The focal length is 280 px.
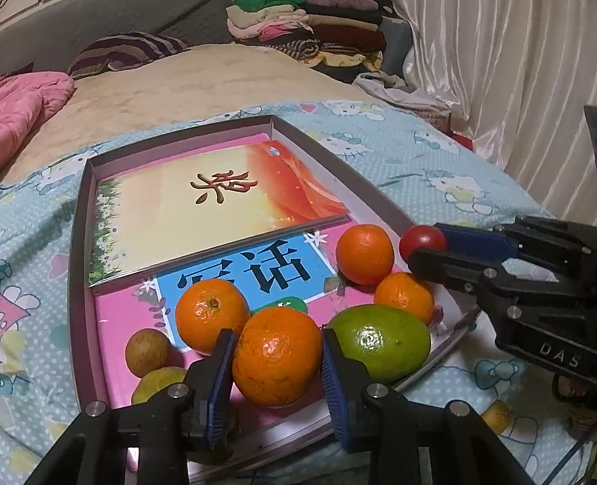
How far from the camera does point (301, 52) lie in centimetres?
124.9

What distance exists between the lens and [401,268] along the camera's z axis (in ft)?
0.653

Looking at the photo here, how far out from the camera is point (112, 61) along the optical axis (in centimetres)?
88.3

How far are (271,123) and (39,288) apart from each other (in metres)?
0.302

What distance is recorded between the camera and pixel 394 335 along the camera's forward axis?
0.387ft

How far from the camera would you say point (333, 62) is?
134.0cm

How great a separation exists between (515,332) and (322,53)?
1639 millimetres

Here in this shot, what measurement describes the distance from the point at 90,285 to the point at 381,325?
7.07 inches

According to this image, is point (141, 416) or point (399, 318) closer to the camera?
point (141, 416)

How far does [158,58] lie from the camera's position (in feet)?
3.269

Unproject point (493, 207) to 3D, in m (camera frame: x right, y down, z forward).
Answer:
(0.217, -0.043, 0.256)

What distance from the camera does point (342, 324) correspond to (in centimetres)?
12.6

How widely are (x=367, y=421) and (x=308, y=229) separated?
0.163 m

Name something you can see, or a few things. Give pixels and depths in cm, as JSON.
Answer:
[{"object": "yellow-orange book", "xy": [209, 205], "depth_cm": 21.4}, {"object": "small brown fruit", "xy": [147, 352], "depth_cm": 11.5}, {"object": "green fruit", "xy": [380, 341], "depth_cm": 11.7}, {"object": "box", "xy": [77, 265], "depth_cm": 14.5}]

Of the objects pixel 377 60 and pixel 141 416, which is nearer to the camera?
pixel 141 416

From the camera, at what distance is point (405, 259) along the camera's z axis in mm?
159

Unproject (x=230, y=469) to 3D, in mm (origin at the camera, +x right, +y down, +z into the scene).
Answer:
(-26, 90, 82)

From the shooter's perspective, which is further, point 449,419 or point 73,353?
point 73,353
